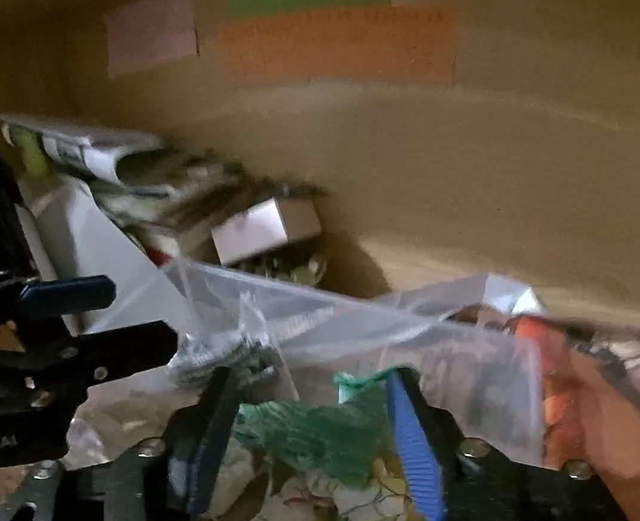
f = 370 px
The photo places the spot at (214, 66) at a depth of 31.4 cm.
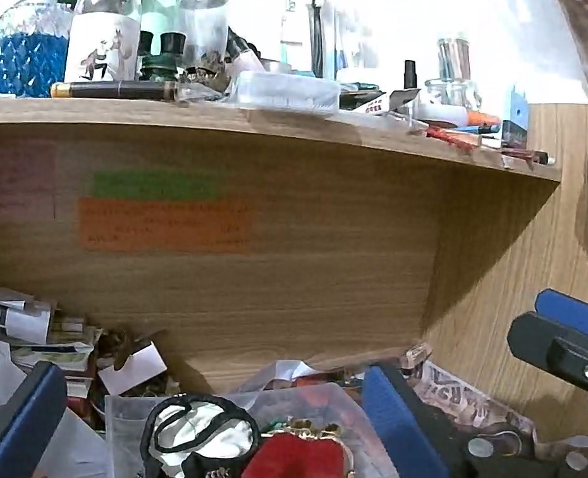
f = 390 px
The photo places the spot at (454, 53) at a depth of 48.3 cm.
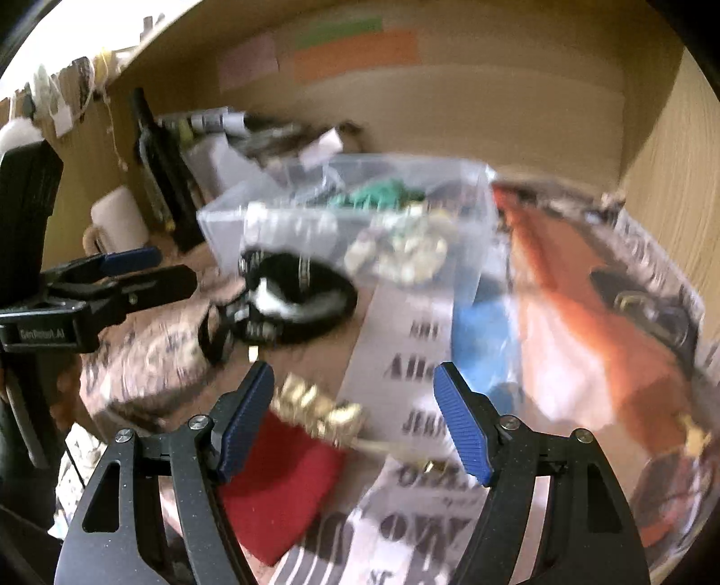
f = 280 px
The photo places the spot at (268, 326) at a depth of 18.2 cm.
